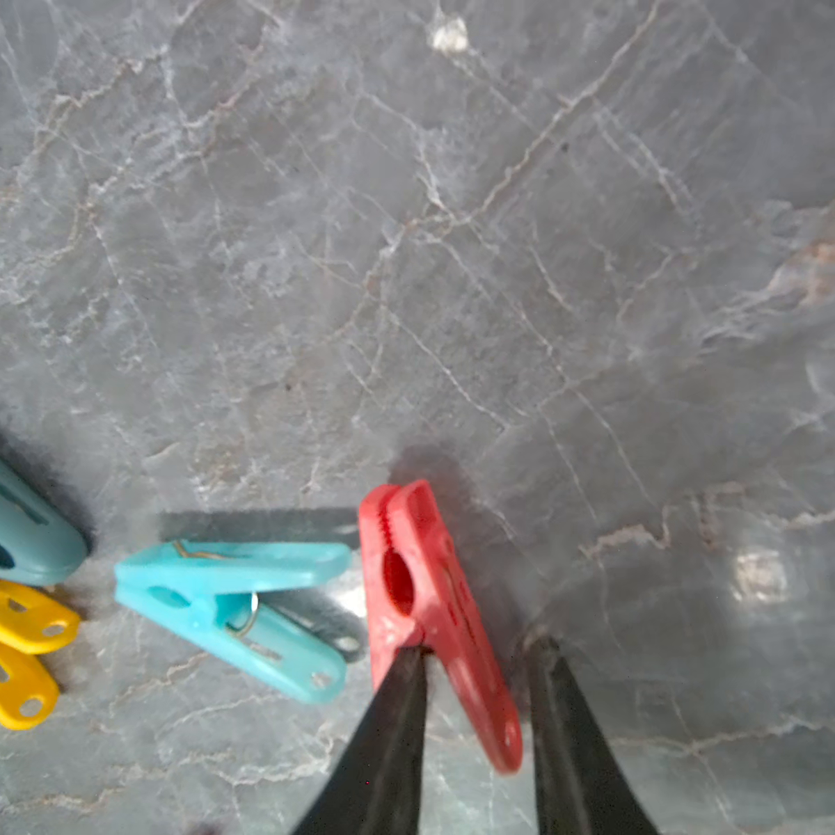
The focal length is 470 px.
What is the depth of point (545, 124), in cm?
8.0
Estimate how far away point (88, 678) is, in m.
0.130
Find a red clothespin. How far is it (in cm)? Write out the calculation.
Position in the image: (419, 601)
Endpoints: (371, 658), (479, 617)
Apparent size = √((479 − 371)² + (658 − 617)²) = 116 px
Physical size ≈ 2.2 cm
Depth = focal length × physical size / apparent size = 470 × 2.2 / 116 = 8.9 cm
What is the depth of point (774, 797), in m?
0.086
